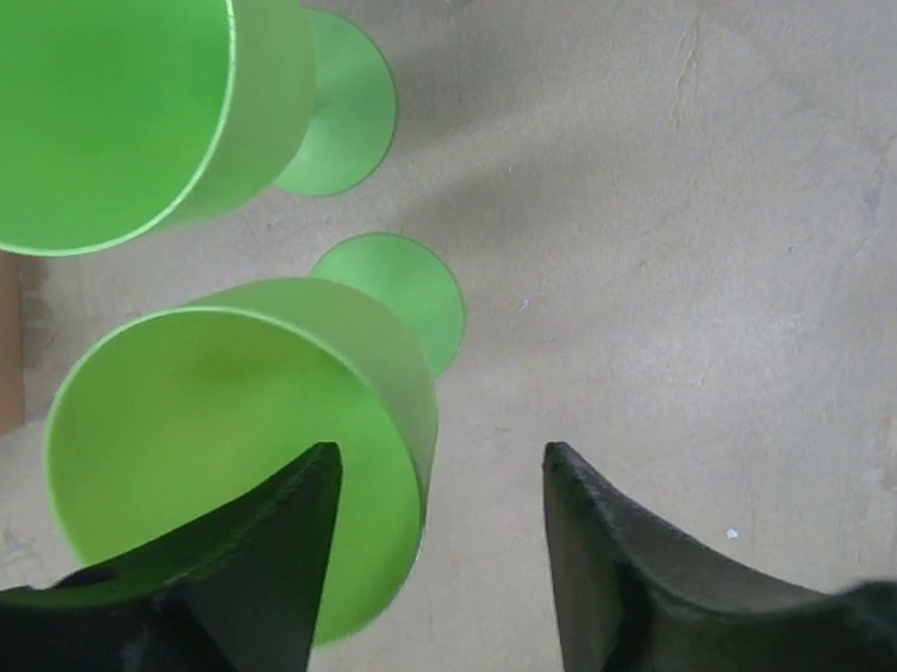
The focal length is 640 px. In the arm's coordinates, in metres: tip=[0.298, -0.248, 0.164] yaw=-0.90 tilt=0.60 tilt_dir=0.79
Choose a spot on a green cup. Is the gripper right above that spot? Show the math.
Green cup: pixel (130, 89)
Where the gripper would land: (440, 456)
Error right in the image ≈ -0.092 m
Error up in the image ≈ 0.087 m
Image right, in the arm's axes = (cos(yaw), sin(yaw)) = (cos(-0.90), sin(-0.90)) = (0.622, -0.783)
Image up, in the arm's axes = (-sin(yaw), cos(yaw)) = (0.783, 0.622)
Move = error right × image right + error up × image up = -0.092 × (0.622, -0.783) + 0.087 × (0.783, 0.622) = (0.011, 0.126) m
Target = tip + move = (0.298, -0.248) + (0.011, 0.126) = (0.309, -0.122) m
Distance to move = √(0.011² + 0.126²) = 0.126 m
Lined up (within 0.02 m)? 0.126 ≥ 0.02, so no
